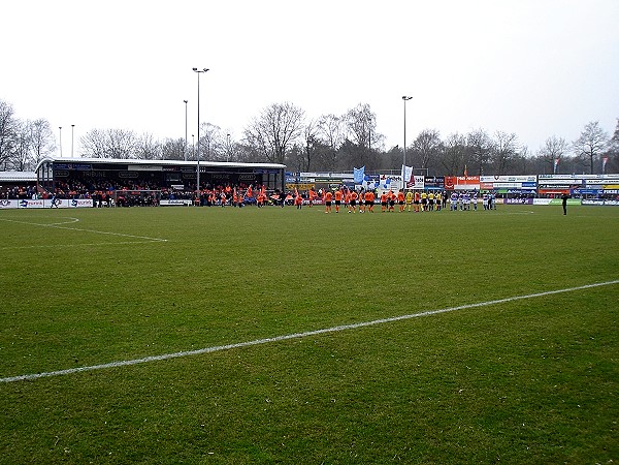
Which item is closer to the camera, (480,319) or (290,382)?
(290,382)

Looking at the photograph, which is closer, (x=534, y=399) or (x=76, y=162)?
(x=534, y=399)

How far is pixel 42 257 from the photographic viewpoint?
508 inches

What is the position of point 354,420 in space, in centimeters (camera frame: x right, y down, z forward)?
(34, 143, 418)

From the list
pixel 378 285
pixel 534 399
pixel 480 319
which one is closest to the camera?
pixel 534 399

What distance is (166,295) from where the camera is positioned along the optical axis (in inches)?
336

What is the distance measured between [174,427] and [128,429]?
331mm

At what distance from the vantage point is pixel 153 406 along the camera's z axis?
4.37 metres

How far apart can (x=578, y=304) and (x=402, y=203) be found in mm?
35601

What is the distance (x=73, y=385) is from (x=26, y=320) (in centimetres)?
261

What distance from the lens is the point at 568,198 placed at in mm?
66000

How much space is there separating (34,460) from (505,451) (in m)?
3.13

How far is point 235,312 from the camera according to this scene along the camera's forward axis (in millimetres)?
7402

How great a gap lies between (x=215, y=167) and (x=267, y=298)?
2246 inches

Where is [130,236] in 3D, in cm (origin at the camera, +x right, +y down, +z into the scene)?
(-620, 13, 1897)

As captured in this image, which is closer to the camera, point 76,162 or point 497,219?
point 497,219

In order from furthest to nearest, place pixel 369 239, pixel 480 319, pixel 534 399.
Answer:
pixel 369 239 > pixel 480 319 > pixel 534 399

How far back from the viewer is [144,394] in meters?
4.61

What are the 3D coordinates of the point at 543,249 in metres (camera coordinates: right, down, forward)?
(6.48, 0.47, 15.18)

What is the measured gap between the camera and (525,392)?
15.5ft

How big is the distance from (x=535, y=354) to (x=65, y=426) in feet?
14.8

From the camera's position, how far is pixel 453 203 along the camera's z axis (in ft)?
150

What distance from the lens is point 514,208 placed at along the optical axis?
5197 centimetres
